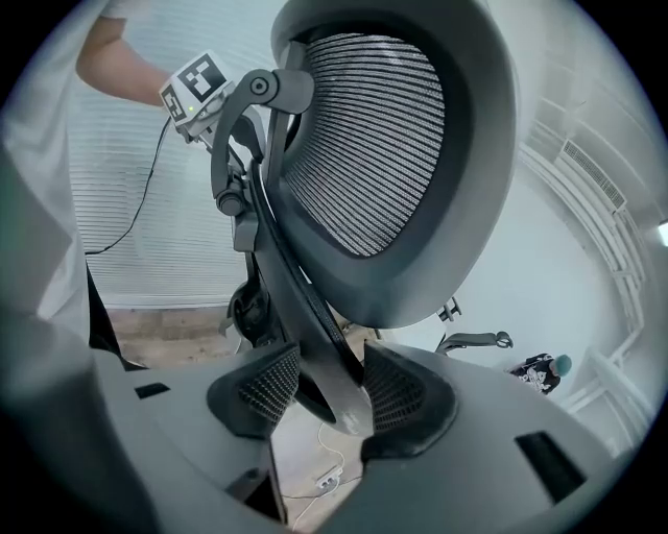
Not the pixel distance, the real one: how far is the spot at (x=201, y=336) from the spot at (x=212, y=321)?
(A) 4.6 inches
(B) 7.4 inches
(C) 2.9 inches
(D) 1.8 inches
(A)
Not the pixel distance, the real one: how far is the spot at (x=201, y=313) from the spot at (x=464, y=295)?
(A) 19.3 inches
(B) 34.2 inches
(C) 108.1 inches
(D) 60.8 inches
(C)
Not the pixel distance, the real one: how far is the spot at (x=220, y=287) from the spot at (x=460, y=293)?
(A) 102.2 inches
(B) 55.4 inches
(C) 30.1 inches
(A)
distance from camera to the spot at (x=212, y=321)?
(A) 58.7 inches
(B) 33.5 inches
(B)
